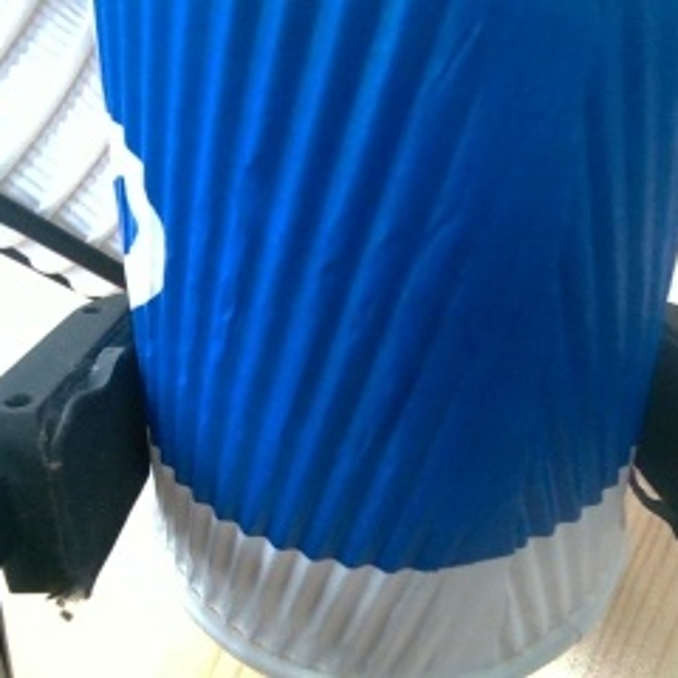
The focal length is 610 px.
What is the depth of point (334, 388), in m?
0.062
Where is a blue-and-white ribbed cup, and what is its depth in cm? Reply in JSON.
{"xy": [408, 162], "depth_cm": 5.2}
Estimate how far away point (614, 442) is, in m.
0.074
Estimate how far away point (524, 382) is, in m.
0.062
